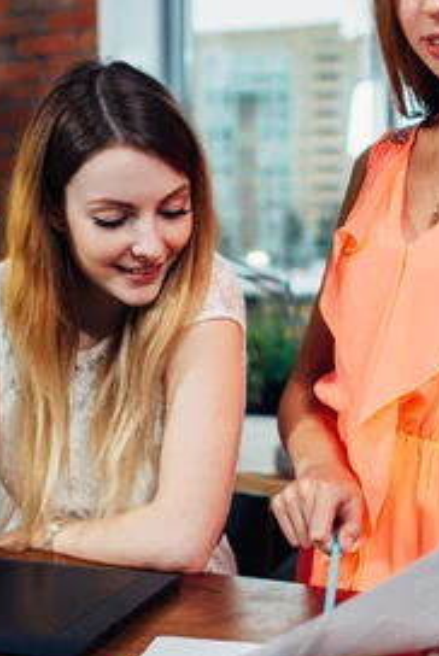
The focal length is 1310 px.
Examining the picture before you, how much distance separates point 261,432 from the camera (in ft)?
12.9

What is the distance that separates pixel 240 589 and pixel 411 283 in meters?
0.39

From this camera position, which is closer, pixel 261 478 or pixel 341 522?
pixel 341 522

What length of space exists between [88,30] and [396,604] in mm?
3403

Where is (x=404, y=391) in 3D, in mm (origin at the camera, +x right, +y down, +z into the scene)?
(191, 66, 1361)

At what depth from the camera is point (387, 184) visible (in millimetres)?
1501

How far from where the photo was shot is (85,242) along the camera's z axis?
157cm

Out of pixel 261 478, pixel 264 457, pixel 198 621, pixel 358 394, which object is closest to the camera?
pixel 198 621

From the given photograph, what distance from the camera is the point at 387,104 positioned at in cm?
389

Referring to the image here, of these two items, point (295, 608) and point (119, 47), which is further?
point (119, 47)

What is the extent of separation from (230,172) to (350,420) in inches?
109

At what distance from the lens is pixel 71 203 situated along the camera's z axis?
161cm

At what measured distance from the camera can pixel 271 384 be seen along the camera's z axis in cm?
401

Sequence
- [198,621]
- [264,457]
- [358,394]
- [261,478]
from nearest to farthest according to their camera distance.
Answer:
[198,621], [358,394], [261,478], [264,457]

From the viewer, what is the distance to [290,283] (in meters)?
4.07

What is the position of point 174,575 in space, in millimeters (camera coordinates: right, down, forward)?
(-42, 234, 1242)

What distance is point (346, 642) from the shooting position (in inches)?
36.0

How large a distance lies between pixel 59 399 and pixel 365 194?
0.45m

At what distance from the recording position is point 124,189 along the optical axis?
1554 millimetres

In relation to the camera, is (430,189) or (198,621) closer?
(198,621)

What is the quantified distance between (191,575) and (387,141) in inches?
23.5

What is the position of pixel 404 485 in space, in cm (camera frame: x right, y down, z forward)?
(20, 17, 140)

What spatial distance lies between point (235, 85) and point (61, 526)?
290 centimetres
